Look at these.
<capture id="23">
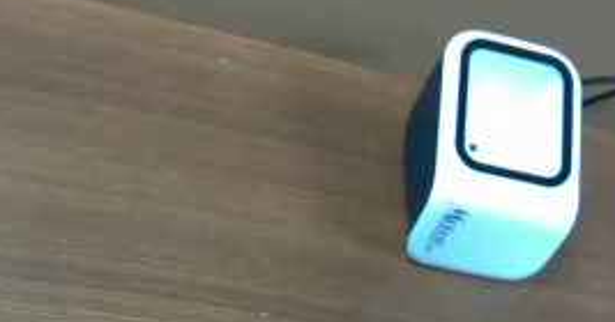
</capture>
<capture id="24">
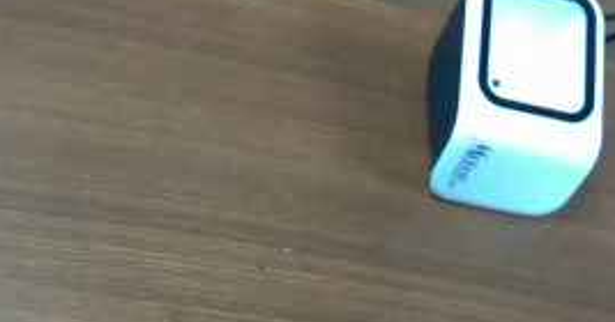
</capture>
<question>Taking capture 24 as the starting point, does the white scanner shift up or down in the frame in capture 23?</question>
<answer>Down.</answer>
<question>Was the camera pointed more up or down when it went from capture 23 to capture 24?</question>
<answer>Down.</answer>
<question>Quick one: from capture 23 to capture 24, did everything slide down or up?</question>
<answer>Up.</answer>
